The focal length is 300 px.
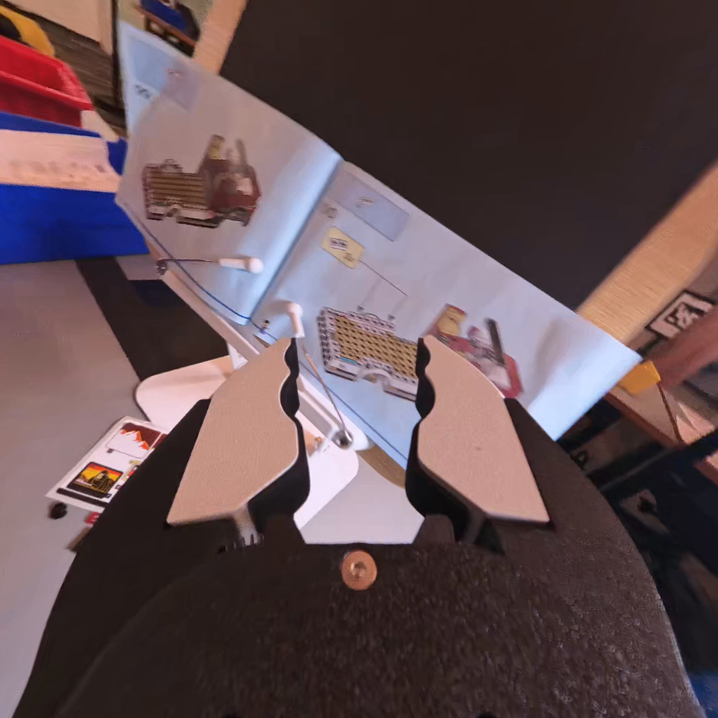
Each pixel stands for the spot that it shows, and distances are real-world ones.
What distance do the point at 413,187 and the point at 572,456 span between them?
6.258ft

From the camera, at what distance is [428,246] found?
167mm

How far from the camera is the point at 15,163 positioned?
1.415ft

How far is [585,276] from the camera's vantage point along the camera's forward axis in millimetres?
149

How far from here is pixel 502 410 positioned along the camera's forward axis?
87 millimetres

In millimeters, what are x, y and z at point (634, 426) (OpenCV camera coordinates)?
(1347, 328, 1472)

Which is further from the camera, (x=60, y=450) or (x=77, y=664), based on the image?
(x=60, y=450)

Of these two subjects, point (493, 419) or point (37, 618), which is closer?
point (493, 419)

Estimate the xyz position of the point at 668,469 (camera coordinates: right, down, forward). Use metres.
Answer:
(0.973, 0.346, 0.947)

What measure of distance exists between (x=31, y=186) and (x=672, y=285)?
1.816 feet

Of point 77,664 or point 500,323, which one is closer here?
point 77,664

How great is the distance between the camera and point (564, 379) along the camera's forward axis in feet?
0.50

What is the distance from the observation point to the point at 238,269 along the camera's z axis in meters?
0.20

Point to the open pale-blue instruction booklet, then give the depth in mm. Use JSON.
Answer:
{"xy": [388, 272], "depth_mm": 174}

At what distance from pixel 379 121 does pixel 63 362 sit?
368 millimetres

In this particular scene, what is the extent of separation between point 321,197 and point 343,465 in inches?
11.23

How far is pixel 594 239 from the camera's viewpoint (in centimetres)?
14.6

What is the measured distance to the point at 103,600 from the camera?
0.05 m
